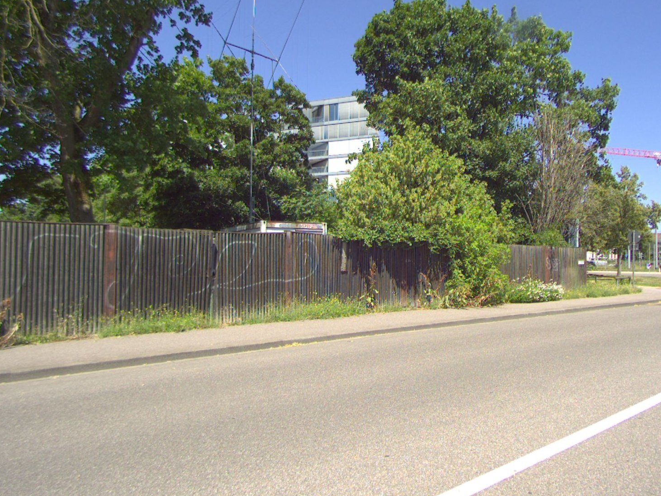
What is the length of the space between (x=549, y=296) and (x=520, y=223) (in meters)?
6.37

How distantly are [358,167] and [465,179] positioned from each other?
5.61m

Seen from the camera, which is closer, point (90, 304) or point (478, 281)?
point (90, 304)

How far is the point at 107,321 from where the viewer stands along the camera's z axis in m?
8.73

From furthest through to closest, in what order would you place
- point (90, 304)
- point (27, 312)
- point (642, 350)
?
1. point (90, 304)
2. point (27, 312)
3. point (642, 350)

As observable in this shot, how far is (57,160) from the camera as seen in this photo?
53.7 ft

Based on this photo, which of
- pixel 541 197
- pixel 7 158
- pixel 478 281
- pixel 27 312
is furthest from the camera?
pixel 541 197

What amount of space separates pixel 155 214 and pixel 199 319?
23389 mm

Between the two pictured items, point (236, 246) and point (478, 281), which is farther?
point (478, 281)

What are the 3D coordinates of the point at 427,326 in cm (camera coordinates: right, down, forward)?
(218, 170, 997)

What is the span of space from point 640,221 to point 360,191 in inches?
1105

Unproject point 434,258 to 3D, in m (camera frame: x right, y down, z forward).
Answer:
(3.39, 0.34, 14.39)

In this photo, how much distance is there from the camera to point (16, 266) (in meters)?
8.00

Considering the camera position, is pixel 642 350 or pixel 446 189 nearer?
pixel 642 350

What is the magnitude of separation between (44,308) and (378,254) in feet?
26.3

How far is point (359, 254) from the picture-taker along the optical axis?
12421mm

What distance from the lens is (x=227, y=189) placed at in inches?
1063

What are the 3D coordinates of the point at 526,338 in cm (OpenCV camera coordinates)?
(376, 167, 844)

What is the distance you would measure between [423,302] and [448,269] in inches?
81.2

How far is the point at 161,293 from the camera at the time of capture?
31.0 ft

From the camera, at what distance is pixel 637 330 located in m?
9.29

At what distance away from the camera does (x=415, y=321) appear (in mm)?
10150

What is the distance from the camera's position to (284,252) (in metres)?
11.1
